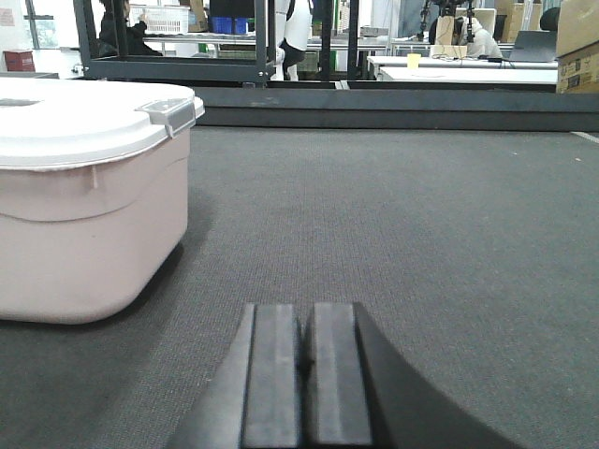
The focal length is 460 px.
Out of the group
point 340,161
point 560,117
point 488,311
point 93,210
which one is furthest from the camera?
point 560,117

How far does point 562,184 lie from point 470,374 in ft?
1.498

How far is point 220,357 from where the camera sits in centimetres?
31.8

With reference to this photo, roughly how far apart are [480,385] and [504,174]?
0.475m

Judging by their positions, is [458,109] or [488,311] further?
[458,109]

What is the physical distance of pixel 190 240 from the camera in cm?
50.0

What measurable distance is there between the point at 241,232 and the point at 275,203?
92 mm

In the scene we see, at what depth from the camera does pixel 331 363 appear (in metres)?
0.088

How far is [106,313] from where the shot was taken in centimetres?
34.4

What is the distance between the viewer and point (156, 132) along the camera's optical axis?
0.325m

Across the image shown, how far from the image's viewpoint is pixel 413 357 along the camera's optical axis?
32.6cm

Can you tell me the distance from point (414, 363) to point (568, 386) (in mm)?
96

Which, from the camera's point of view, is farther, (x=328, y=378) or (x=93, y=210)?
(x=93, y=210)

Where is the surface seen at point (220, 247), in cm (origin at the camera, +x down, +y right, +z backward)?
(4.0, -8.2, -48.3)

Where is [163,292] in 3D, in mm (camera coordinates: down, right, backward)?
(72, -117, -402)

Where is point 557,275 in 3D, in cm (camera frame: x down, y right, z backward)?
(6.1, 23.7, -42.9)

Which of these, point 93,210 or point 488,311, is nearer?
point 93,210

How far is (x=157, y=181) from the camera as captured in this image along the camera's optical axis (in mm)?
372

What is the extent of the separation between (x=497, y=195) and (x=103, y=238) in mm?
501

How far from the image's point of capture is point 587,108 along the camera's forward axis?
93.3 centimetres

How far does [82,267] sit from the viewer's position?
1.047ft

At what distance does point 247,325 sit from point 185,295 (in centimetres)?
31.3

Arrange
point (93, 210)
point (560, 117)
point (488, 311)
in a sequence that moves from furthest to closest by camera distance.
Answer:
point (560, 117), point (488, 311), point (93, 210)
